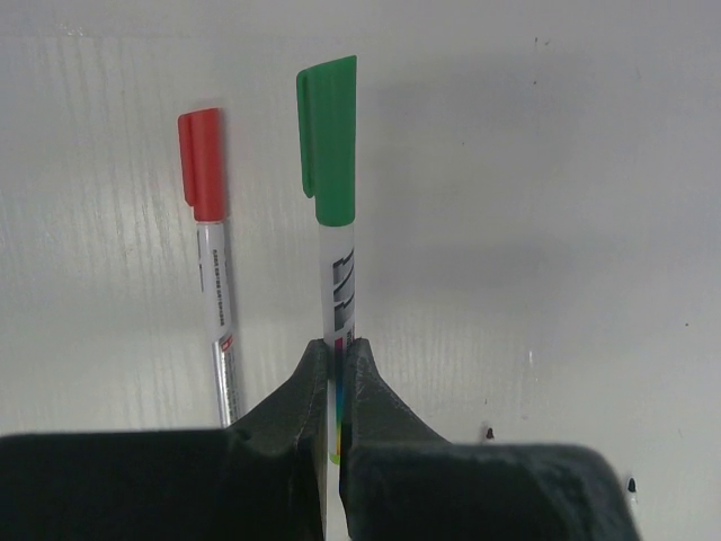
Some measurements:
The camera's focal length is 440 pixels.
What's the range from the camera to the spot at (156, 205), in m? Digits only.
0.168
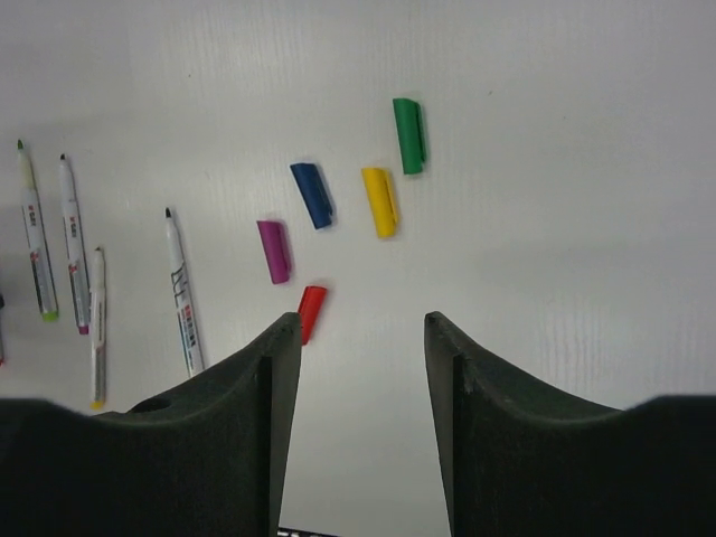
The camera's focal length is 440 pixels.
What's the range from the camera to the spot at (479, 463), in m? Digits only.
0.079
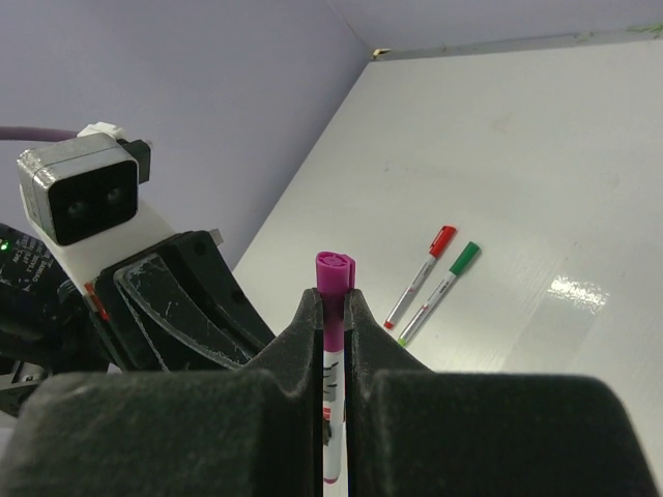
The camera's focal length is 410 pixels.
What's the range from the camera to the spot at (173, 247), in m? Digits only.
0.206
